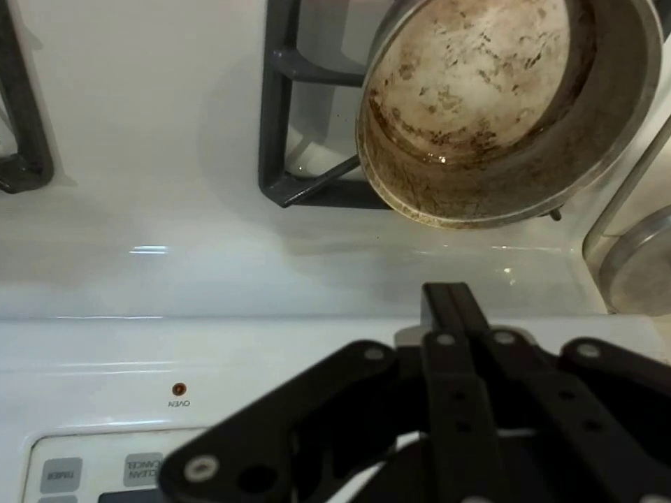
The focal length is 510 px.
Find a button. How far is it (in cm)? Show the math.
Position in the image: (61, 476)
Edges: (42, 476), (80, 476)
Apparent size = 80 - 42 = 38 px
Real size ≈ 1.9 cm
Distance from the camera = focal length * real size / apparent size = 510 * 1.9 / 38 = 25.5 cm
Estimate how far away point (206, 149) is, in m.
0.361
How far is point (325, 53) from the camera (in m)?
0.326
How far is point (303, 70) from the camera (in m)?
0.303
